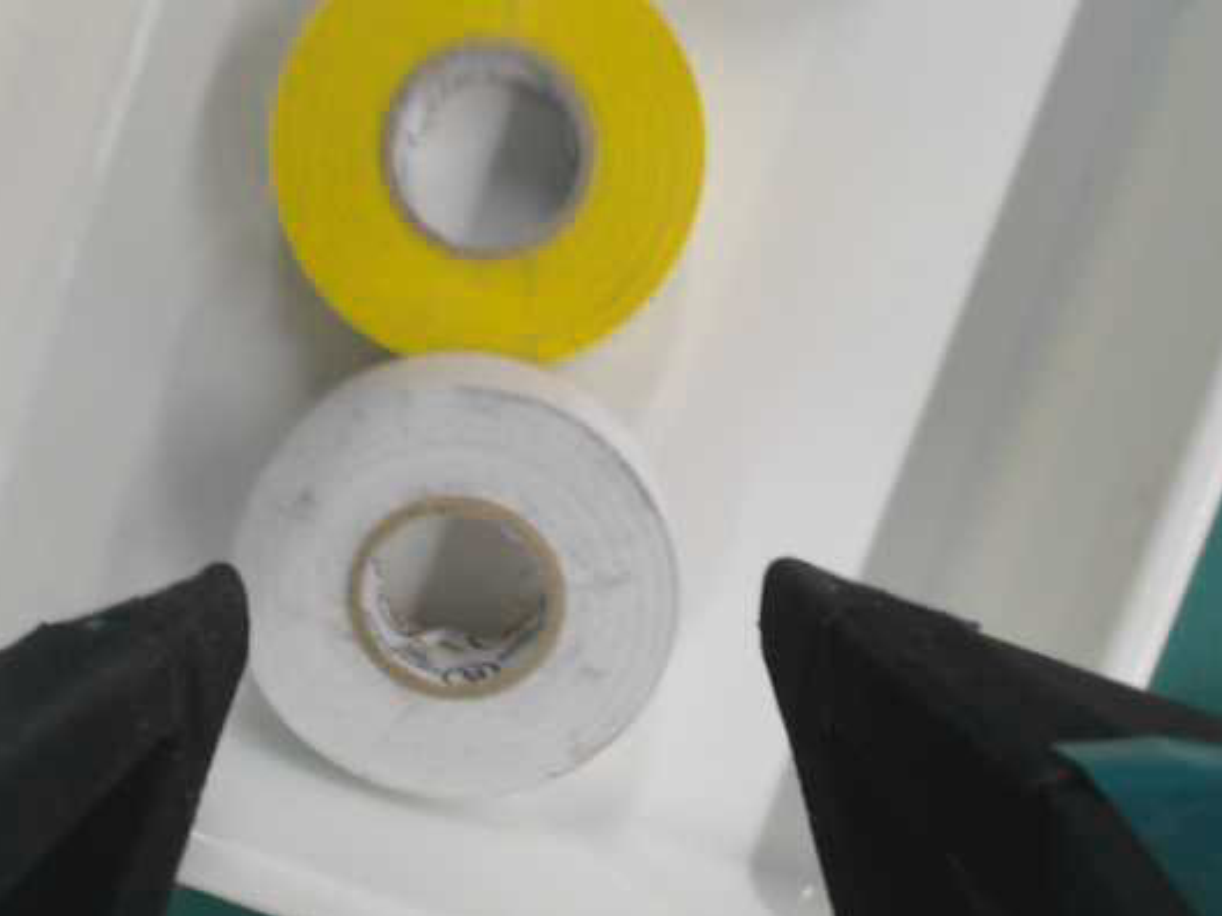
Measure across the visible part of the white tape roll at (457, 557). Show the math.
Physical size ≈ 7.4 cm
Opposite edges: (430, 358), (486, 793)
Size in pixels = sqrt((486 - 430)^2 + (793 - 358)^2) = 439 px
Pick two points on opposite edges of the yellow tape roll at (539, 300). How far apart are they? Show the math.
Physical size ≈ 7.2 cm
Opposite edges: (274, 180), (701, 180)
Size in pixels = 701 - 274 = 427 px
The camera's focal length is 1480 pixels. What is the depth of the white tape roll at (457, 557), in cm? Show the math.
Depth = focal length * physical size / size in pixels = 1480 * 7.4 / 439 = 24.9 cm
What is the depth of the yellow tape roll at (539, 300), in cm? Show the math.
Depth = focal length * physical size / size in pixels = 1480 * 7.2 / 427 = 25.0 cm
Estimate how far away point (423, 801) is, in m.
0.272
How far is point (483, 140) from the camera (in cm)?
26.3
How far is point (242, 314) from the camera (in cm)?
27.1
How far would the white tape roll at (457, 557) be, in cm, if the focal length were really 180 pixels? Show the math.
Depth = focal length * physical size / size in pixels = 180 * 7.4 / 439 = 3.0 cm
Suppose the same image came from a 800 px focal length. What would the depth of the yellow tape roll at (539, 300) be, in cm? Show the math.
Depth = focal length * physical size / size in pixels = 800 * 7.2 / 427 = 13.5 cm
